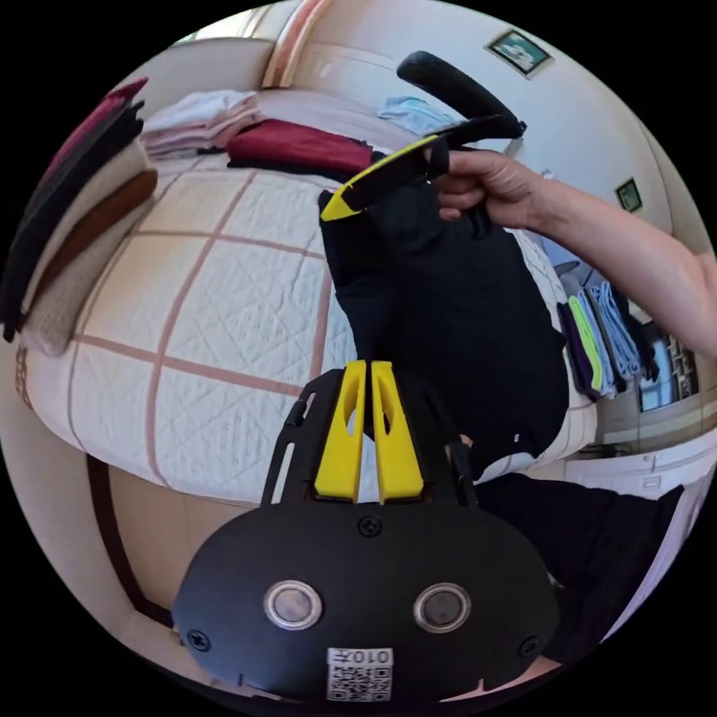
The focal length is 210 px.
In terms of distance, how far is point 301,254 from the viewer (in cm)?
29.4

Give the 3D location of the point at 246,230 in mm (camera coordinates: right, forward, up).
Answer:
(-187, 269, 219)

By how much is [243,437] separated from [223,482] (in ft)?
0.230

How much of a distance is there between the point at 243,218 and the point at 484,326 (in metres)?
0.490

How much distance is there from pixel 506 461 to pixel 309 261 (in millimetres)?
529

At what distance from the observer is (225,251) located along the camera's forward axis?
25.4 centimetres

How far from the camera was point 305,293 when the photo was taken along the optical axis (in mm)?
287

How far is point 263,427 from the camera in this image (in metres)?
0.239

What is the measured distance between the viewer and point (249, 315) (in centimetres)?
25.7

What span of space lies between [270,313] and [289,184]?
0.304 metres

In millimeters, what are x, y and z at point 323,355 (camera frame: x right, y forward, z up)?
(-51, 279, 12)

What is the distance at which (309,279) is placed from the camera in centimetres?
29.2

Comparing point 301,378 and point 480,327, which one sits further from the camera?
point 480,327

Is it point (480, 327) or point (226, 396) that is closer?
point (226, 396)

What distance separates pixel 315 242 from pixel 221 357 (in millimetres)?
231

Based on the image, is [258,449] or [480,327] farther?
[480,327]

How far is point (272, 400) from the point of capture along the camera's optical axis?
9.83 inches

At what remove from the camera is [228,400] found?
23.0 centimetres

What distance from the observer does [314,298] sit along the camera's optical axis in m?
0.290

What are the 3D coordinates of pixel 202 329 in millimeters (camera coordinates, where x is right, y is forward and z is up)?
(-213, 232, 47)

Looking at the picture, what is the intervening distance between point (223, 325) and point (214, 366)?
57 millimetres
